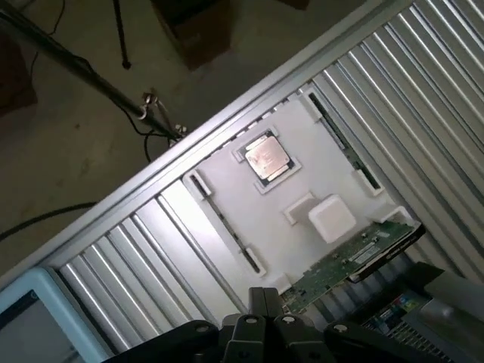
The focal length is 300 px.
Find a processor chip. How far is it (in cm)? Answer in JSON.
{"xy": [269, 160], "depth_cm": 35.0}
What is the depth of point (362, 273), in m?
0.29
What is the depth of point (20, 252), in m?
1.25
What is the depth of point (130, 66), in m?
1.28
